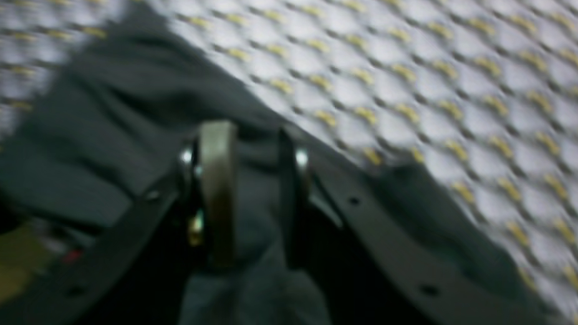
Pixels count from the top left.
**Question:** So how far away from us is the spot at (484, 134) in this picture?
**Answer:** 0.237 metres

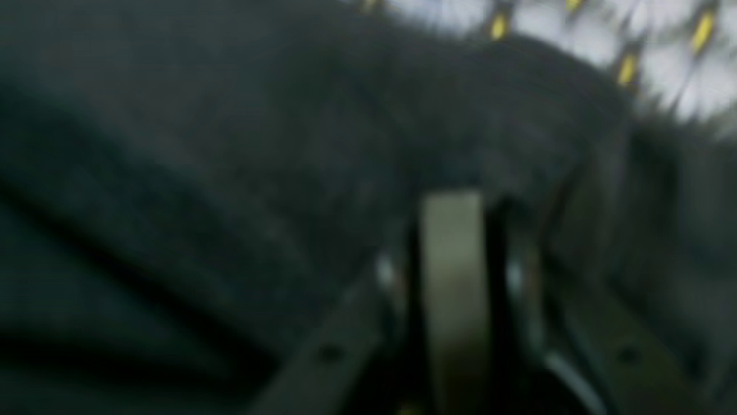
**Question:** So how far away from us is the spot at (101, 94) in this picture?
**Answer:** 0.188 metres

